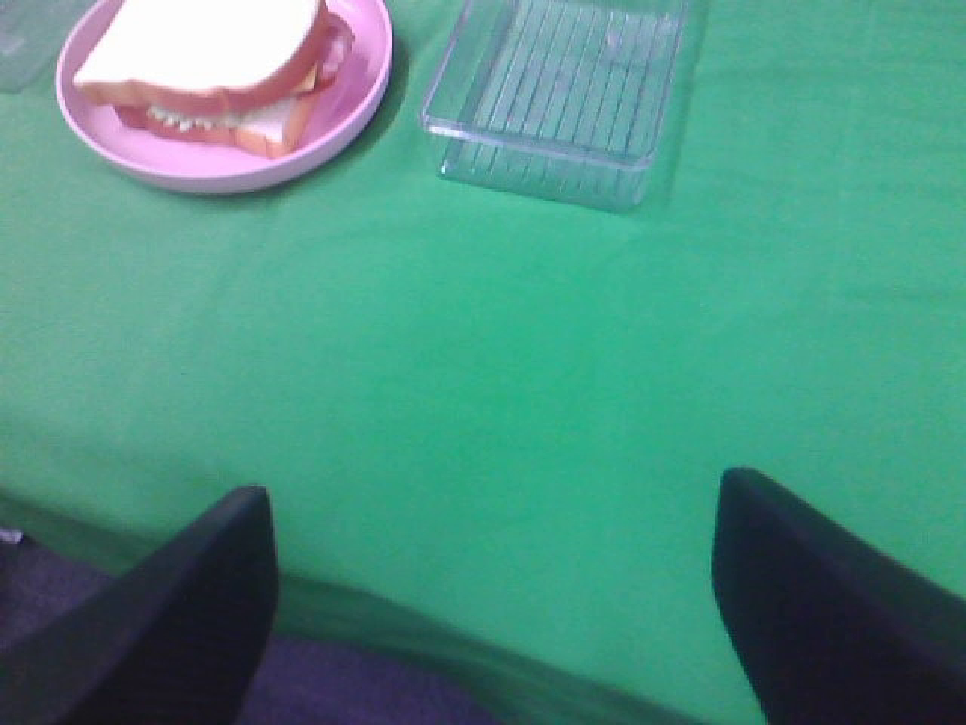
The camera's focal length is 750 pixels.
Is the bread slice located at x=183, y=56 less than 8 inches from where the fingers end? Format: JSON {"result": false}
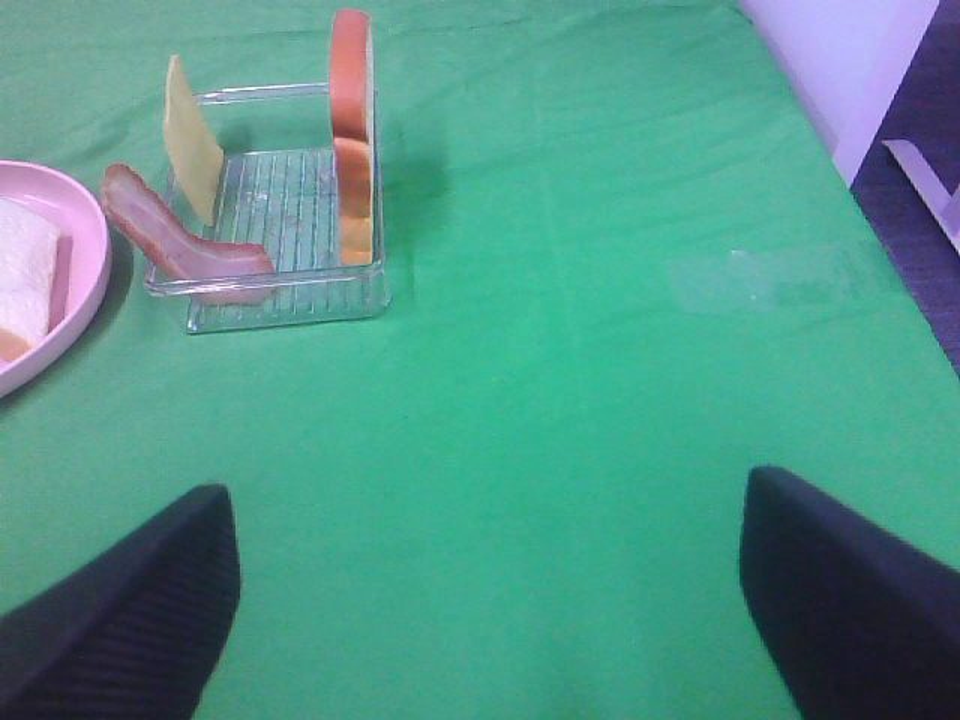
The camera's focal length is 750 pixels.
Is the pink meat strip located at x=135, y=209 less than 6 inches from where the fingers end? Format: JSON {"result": false}
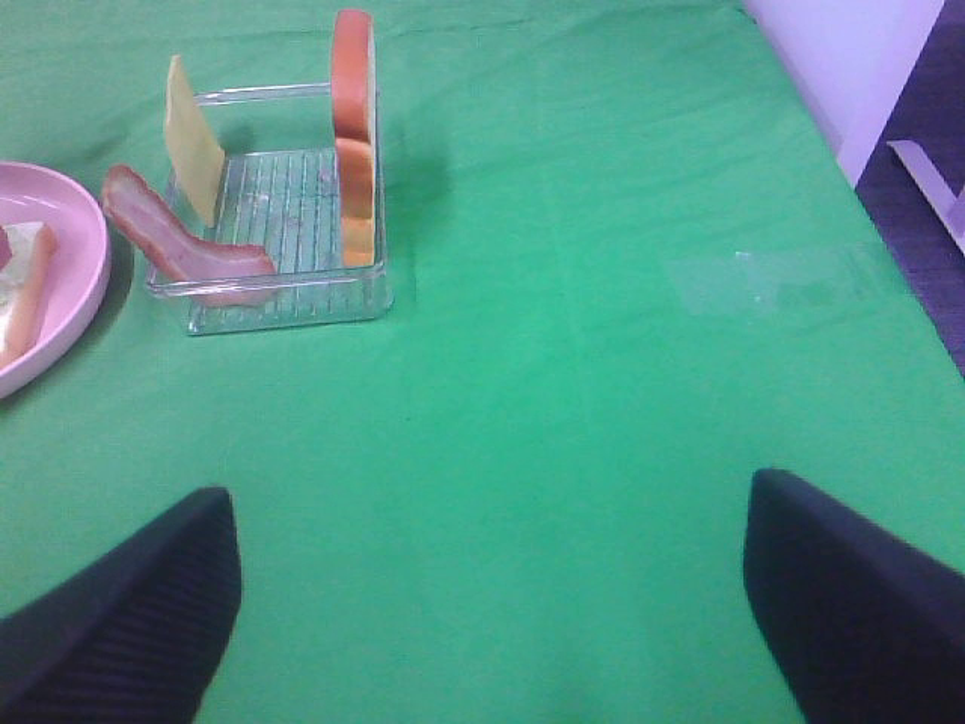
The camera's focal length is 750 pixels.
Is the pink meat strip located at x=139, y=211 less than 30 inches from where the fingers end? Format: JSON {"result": true}
